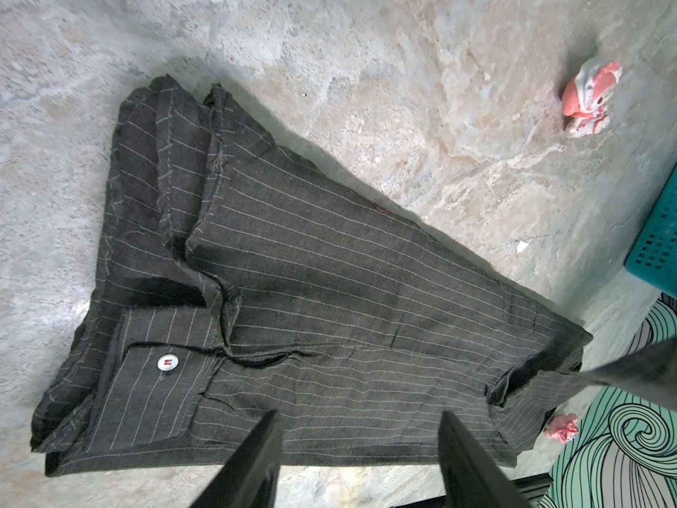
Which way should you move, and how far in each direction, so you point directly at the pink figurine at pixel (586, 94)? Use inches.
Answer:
right 8.4 inches, then up 3.9 inches
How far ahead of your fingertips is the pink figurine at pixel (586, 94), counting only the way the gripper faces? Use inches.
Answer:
9.2 inches
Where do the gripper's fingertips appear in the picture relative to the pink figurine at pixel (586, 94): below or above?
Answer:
below
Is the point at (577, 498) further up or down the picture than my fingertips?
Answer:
down
